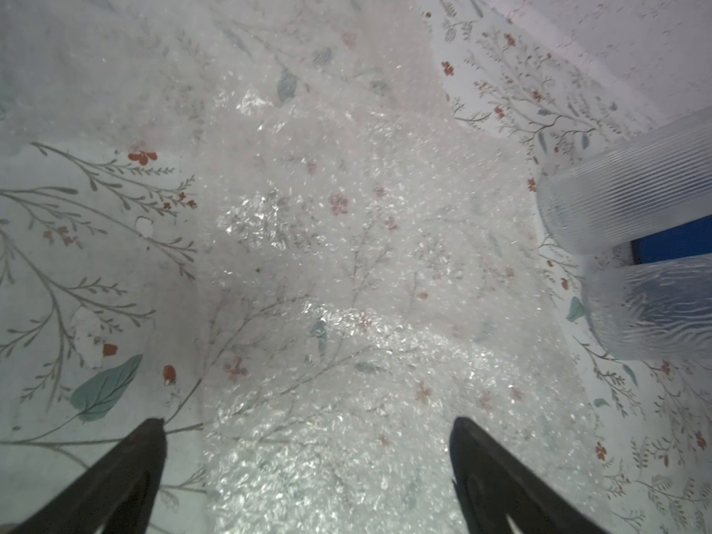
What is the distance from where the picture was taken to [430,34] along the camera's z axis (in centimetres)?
30.2

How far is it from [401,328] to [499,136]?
0.724 ft

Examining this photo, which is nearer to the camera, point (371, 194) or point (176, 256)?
point (176, 256)

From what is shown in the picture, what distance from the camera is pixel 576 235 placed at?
1.028 feet

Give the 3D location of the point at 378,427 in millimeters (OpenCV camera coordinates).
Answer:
(11, 89, 181)

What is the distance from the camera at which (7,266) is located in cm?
11.5

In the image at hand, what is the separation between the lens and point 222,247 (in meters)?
0.162

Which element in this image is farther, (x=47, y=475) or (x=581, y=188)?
(x=581, y=188)

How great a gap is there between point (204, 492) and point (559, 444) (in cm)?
25.0

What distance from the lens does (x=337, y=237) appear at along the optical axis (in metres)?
0.199

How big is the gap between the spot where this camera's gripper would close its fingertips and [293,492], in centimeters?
8.4

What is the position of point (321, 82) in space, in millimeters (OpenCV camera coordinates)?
(-27, -131, 223)

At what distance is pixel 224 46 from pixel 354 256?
0.160 m

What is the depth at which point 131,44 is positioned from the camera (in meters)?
0.161

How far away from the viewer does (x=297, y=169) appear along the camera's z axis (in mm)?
196

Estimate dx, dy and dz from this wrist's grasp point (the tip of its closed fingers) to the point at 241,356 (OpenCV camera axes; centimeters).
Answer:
(-5.0, -0.4, 5.9)

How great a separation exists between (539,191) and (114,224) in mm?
357

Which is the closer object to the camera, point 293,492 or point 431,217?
point 293,492

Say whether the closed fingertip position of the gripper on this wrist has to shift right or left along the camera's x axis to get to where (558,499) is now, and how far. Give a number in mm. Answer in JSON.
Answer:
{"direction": "right", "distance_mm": 55}

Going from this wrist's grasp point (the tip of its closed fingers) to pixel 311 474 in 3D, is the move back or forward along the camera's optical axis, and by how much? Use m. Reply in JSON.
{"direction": "forward", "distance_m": 0.062}

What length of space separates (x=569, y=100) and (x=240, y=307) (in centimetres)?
45.1

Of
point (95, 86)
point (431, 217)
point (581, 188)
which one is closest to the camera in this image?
point (95, 86)

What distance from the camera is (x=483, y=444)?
8.5 centimetres

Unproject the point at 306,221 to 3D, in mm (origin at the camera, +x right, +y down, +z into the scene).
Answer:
(-34, -28, 191)

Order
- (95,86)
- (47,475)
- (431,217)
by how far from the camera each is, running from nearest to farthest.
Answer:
1. (47,475)
2. (95,86)
3. (431,217)

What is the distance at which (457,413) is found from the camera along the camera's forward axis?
0.210 metres

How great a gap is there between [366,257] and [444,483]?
0.140 m
